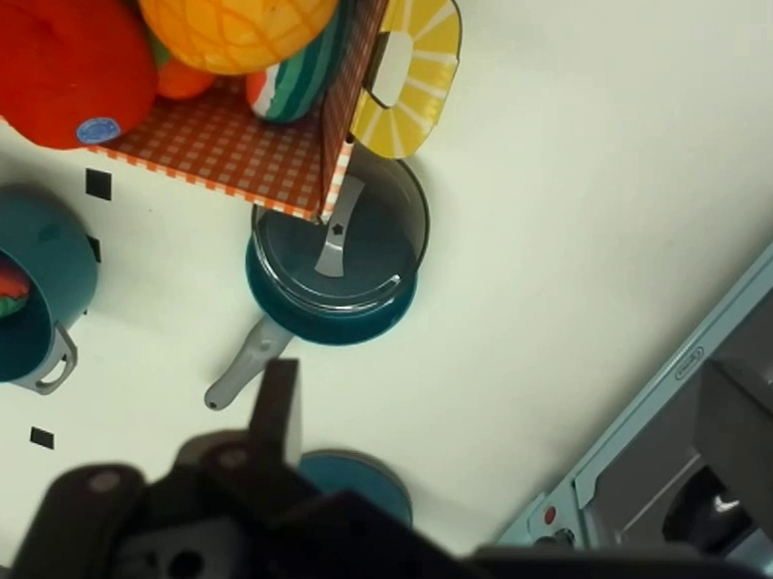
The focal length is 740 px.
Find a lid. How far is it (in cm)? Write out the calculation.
Position in the image: (338, 264)
Opposite edges: (270, 277), (402, 224)
Apparent span = sqrt((402 - 270)^2 + (277 - 224)^2) = 142 px
True span: about 9.2 cm
Depth = focal length * true span / apparent span = 740 * 9.2 / 142 = 47.9 cm
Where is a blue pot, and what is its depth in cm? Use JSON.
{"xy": [13, 221], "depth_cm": 46.5}
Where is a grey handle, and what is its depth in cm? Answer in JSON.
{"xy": [267, 340], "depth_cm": 51.2}
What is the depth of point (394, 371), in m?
0.545
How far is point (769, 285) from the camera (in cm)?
42.3
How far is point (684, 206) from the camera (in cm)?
45.5
